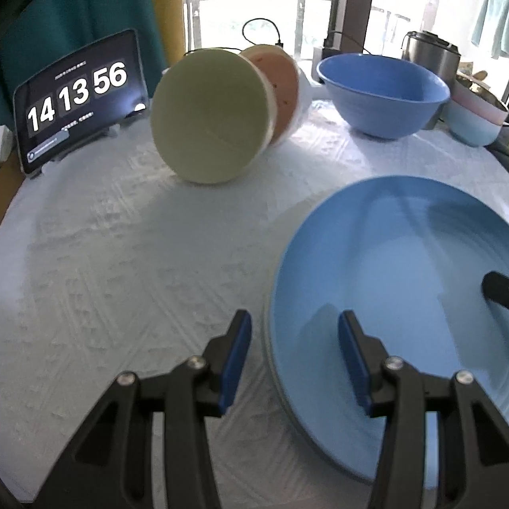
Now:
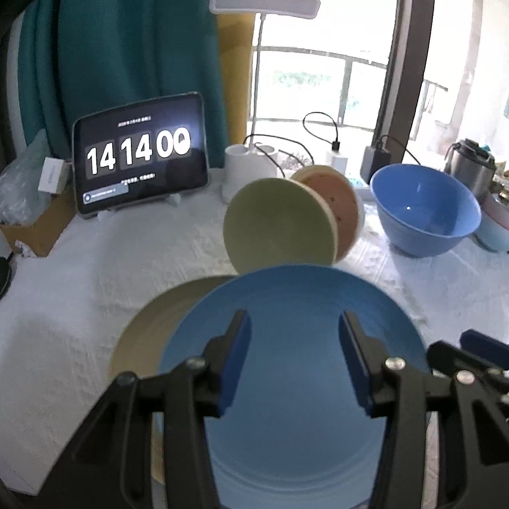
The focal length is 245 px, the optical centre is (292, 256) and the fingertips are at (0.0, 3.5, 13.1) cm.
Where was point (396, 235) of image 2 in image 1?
[355, 114]
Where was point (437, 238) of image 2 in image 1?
[403, 104]
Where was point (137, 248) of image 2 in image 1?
[76, 182]
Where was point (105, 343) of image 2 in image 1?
[43, 280]
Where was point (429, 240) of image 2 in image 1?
[394, 109]
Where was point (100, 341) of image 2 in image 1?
[39, 279]
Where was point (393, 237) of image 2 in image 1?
[353, 120]
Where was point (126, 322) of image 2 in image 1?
[62, 251]
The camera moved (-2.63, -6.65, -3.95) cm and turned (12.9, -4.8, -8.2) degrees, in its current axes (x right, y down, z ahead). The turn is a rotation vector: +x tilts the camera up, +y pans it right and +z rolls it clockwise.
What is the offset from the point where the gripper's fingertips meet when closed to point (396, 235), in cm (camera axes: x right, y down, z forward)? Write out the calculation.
Match in image 1: (355, 114)
Lens distortion: too large to triangulate
Estimated depth ≈ 28.8 cm
Right of the camera ≈ 13.1 cm
Down from the camera ≈ -2.7 cm
Offset = (right, down, depth) − fingertips = (13.1, -2.7, 28.8) − (0.0, 3.5, 13.1) = (13.1, -6.2, 15.7) cm
If I closed now, would that point be between the fingertips? no
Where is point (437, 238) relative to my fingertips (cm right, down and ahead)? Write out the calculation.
Match in image 1: (403, 104)
Lens distortion: too large to triangulate
Estimated depth ≈ 24.4 cm
Right of the camera ≈ 16.7 cm
Down from the camera ≈ -2.1 cm
Offset = (right, down, depth) − fingertips = (16.7, -2.1, 24.4) − (0.0, 3.5, 13.1) = (16.7, -5.6, 11.3) cm
If I closed now, would that point be between the fingertips? no
